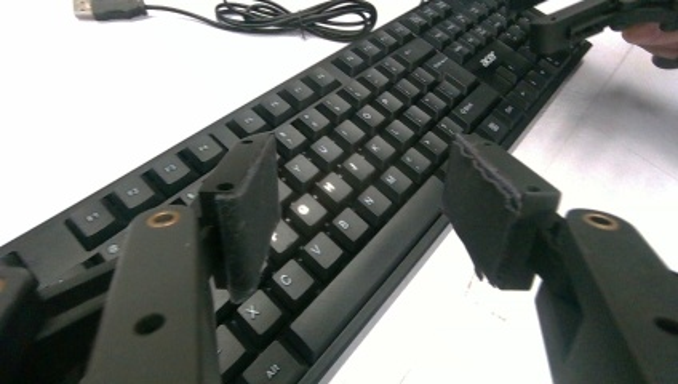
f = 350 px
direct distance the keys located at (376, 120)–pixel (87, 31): 20.9 cm
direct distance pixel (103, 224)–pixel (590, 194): 28.0 cm
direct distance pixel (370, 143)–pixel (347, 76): 6.0 cm
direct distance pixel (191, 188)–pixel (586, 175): 25.2 cm
